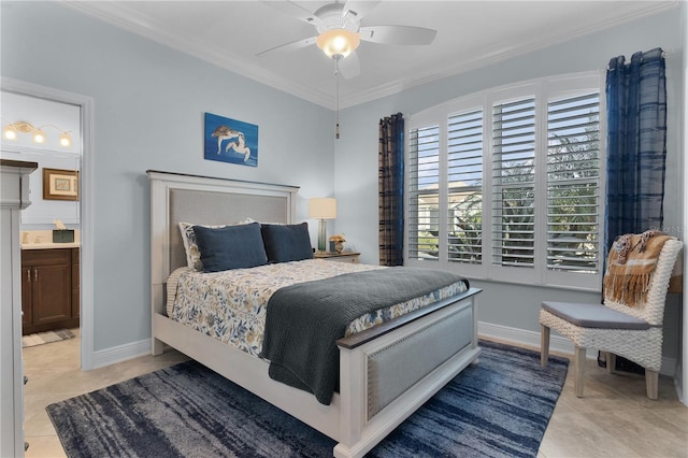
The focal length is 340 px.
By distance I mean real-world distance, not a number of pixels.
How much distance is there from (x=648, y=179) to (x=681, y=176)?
181mm

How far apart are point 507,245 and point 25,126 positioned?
5384 millimetres

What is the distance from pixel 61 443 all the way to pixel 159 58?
115 inches

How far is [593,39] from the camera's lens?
9.43 feet

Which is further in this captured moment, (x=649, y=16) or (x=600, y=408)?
(x=649, y=16)

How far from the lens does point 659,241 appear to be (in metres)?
2.23

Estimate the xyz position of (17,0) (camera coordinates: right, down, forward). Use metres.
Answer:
(-2.24, -1.57, 2.33)

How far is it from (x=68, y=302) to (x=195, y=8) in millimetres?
3184

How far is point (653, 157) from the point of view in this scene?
99.6 inches

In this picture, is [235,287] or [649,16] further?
[649,16]

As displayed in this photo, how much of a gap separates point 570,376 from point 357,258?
8.21 ft

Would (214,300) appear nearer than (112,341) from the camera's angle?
Yes

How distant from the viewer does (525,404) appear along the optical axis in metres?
2.13

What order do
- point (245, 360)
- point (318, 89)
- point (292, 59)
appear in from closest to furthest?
1. point (245, 360)
2. point (292, 59)
3. point (318, 89)

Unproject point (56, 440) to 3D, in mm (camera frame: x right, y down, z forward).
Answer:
(-1505, 1105, 1780)

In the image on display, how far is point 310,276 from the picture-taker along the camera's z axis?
2.44m

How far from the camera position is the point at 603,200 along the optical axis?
110 inches

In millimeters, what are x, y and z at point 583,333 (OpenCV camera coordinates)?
(1556, 682, 2213)

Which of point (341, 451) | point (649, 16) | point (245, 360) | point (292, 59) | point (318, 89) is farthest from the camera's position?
point (318, 89)

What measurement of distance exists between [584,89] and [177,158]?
3.64 metres

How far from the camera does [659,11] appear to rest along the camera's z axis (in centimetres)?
260

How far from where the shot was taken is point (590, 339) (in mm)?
2209

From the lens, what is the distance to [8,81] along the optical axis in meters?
2.28
